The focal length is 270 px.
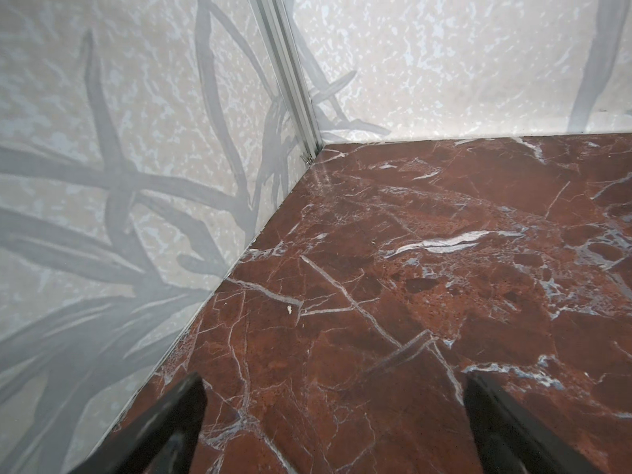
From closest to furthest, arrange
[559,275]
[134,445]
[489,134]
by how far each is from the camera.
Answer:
[134,445] < [559,275] < [489,134]

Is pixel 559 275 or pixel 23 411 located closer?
pixel 559 275

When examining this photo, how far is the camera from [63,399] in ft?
0.846

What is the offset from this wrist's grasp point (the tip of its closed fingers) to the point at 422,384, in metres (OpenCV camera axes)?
(0.067, 0.044, 0.083)

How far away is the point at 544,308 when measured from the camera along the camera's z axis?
0.182 metres

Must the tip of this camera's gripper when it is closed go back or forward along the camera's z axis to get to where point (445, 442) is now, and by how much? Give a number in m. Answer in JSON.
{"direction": "forward", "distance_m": 0.059}

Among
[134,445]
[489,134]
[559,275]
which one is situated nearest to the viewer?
[134,445]

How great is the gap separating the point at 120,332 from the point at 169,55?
0.279 meters

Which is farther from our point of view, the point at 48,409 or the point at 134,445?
the point at 48,409

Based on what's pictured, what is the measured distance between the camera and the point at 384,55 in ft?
1.211

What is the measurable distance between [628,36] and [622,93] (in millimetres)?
57

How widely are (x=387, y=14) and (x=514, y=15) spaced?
0.146 m

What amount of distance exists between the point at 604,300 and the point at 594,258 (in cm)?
3.7

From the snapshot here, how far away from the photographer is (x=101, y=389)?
28.0 cm

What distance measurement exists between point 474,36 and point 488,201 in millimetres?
200

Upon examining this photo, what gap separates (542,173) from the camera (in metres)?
0.268

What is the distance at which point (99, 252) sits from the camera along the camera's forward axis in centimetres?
26.9

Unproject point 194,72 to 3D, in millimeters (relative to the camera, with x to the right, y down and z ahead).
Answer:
(-142, -181, 324)

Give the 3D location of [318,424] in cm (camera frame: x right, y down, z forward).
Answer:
(0.3, 12.0, 18.3)

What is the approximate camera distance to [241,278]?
303mm

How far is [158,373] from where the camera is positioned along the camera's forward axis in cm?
25.3

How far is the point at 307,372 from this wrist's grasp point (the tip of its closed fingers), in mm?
125

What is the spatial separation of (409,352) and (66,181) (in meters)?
0.313

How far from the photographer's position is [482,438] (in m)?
0.081

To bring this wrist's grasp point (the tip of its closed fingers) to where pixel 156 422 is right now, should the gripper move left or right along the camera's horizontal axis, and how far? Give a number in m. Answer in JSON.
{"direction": "left", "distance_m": 0.049}

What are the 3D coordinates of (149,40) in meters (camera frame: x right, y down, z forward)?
(-0.169, -0.187, 0.283)

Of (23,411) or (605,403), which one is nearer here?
(605,403)
